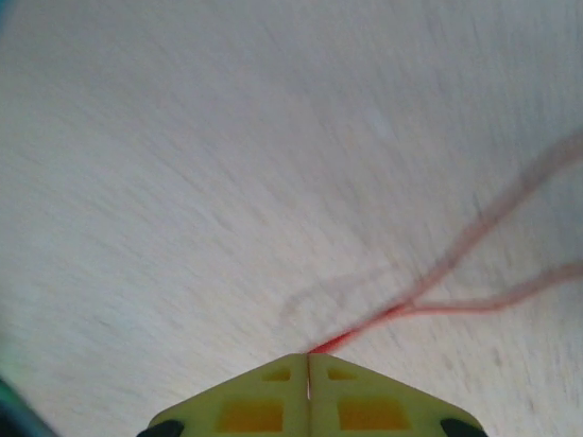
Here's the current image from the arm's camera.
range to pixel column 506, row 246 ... 0.201 m.
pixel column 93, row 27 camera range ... 0.379 m.
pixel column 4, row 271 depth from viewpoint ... 0.369 m.
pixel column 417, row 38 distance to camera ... 0.242 m.
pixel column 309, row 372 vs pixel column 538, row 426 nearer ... Pixel column 309, row 372.
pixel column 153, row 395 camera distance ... 0.276 m.
